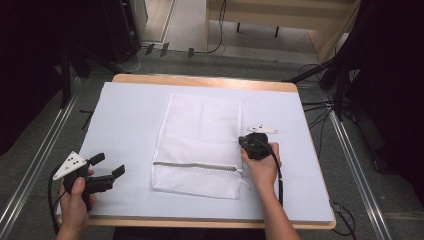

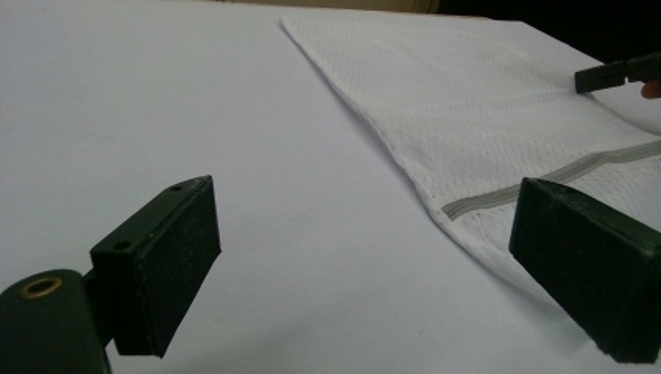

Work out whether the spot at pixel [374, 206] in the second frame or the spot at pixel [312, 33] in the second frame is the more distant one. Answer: The spot at pixel [312, 33] in the second frame
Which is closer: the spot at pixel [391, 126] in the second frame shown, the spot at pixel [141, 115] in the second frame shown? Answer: The spot at pixel [141, 115] in the second frame shown
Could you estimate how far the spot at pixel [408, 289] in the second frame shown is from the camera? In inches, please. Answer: 6.9 inches
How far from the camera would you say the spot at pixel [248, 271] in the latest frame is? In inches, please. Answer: 6.6 inches
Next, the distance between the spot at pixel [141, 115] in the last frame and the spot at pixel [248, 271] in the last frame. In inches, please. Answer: 5.8 inches
